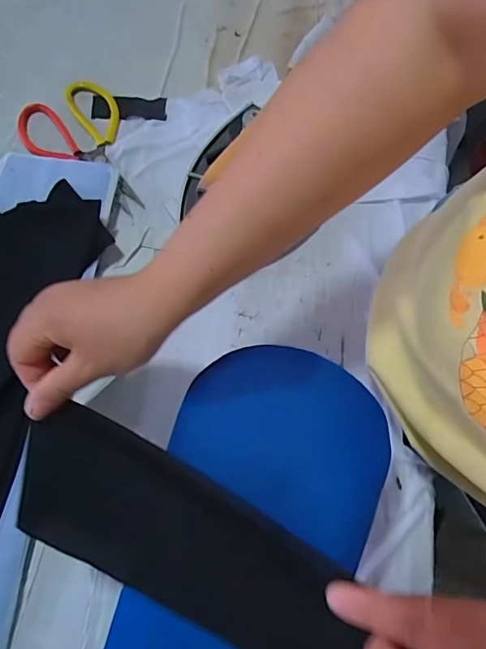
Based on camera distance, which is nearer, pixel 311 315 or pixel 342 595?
pixel 342 595

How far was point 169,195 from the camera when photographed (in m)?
0.487

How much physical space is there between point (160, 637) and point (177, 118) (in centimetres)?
48.6

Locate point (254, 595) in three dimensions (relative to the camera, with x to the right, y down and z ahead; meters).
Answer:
(0.007, 0.156, 0.267)

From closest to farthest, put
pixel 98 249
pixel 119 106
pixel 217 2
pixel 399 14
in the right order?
pixel 399 14, pixel 98 249, pixel 119 106, pixel 217 2

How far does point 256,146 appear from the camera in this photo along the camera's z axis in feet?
0.792

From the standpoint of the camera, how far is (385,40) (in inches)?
8.50

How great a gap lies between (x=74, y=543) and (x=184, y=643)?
8.5 centimetres

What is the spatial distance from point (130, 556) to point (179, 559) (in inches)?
1.16

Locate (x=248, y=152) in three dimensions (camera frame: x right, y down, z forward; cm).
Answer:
(0.3, -9.2, 24.4)

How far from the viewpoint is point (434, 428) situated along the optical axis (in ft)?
1.082

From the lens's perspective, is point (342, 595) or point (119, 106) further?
point (119, 106)

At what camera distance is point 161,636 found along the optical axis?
264 millimetres

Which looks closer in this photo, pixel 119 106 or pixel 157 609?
pixel 157 609

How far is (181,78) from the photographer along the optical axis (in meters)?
0.578

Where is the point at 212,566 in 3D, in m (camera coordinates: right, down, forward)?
(-0.018, 0.142, 0.271)

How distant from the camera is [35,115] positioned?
529mm

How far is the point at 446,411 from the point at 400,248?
0.158 m

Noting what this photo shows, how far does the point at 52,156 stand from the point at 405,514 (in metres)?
0.493

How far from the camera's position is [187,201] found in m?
0.484

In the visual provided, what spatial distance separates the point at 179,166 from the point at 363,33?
1.000ft

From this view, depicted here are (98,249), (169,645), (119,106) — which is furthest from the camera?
(119,106)

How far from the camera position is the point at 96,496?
28.1 cm
